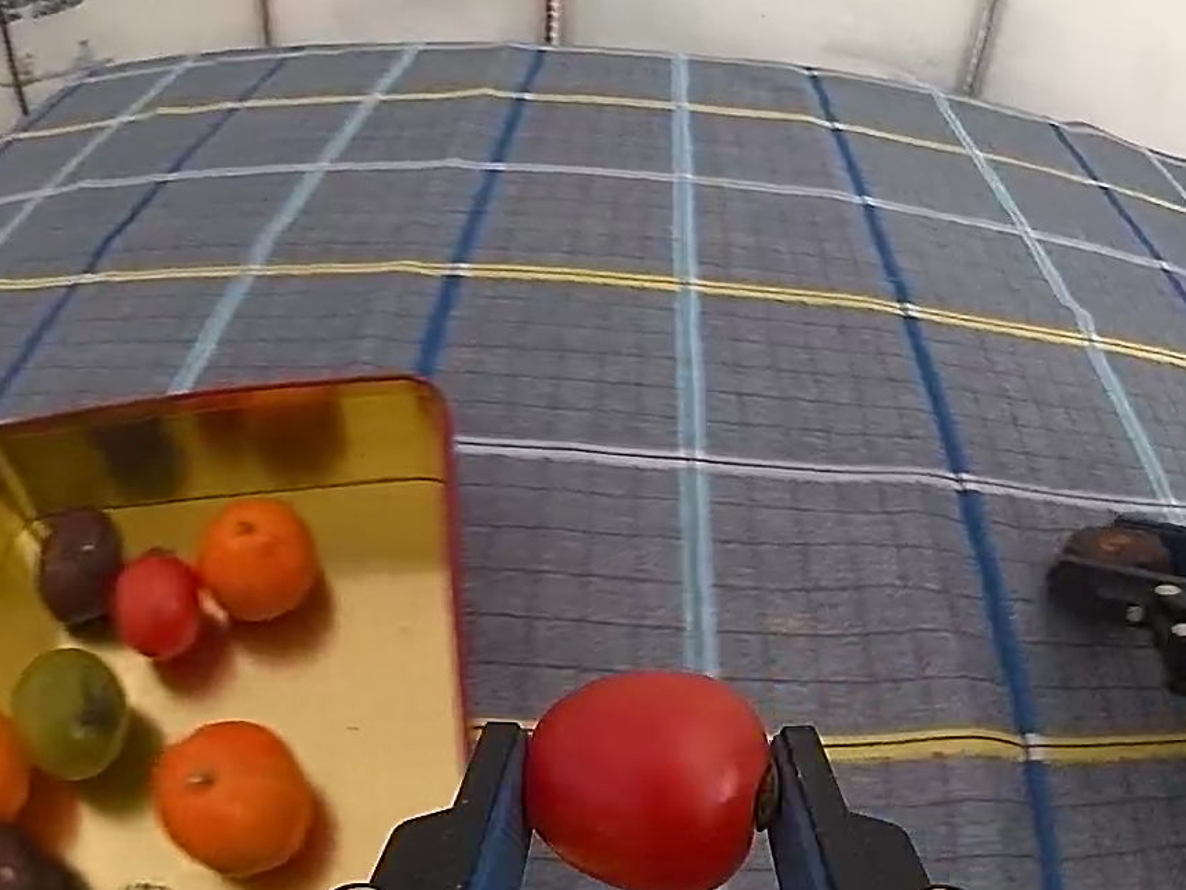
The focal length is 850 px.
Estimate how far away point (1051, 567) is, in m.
0.283
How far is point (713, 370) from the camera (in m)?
0.337
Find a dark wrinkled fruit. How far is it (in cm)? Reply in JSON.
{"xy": [79, 560], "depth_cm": 22.3}
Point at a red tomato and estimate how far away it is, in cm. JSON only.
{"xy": [644, 772], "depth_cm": 9.9}
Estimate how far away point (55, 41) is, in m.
0.943
